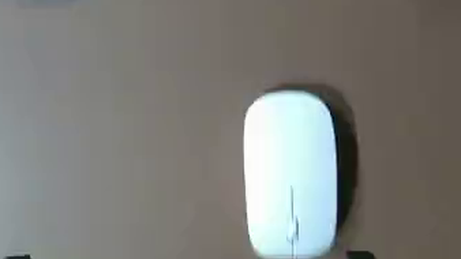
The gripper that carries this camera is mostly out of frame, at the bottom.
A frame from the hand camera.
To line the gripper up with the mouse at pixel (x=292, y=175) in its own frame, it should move 52mm right and 29mm down.
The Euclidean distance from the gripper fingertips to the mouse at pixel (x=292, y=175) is 183mm.
